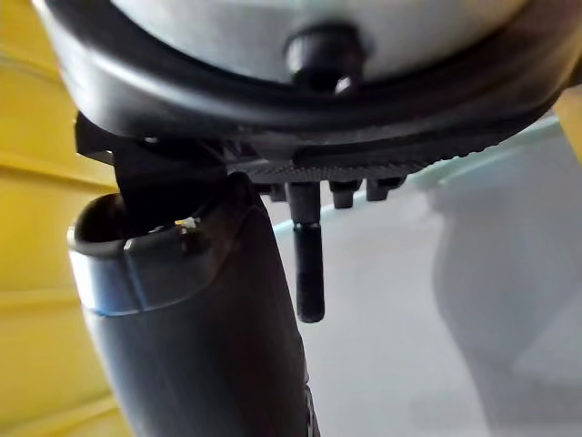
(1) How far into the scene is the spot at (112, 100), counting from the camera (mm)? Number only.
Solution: 61
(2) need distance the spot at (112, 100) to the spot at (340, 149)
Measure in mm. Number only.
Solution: 57
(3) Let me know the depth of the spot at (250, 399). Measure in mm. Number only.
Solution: 69
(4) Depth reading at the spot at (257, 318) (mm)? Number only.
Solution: 71
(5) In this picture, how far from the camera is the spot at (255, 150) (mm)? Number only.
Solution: 75
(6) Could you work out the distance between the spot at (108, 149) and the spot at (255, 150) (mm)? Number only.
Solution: 38
